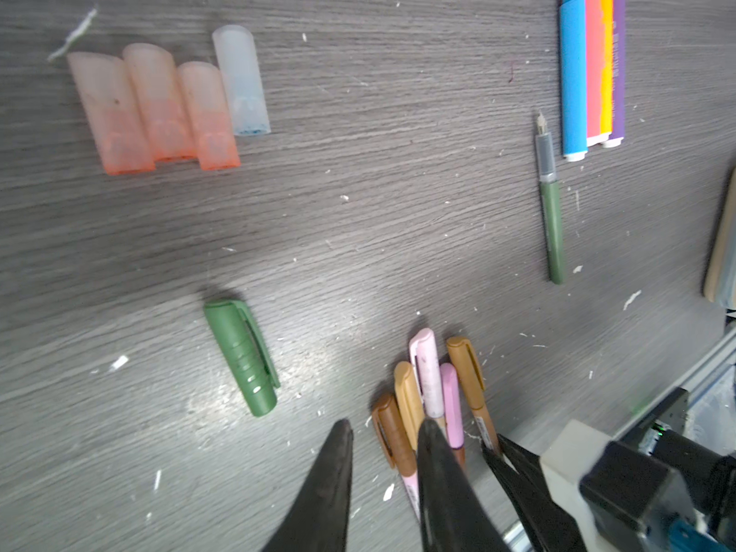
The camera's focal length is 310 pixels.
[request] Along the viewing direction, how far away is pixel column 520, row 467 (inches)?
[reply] 9.3 inches
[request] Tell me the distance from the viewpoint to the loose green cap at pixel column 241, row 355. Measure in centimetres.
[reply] 14.4 centimetres
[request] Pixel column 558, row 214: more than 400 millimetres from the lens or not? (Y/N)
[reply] N
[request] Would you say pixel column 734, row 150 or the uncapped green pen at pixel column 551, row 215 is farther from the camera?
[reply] pixel column 734, row 150
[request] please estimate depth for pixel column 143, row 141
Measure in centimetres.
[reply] 11.6 centimetres
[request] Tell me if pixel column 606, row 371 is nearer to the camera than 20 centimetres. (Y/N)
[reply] N
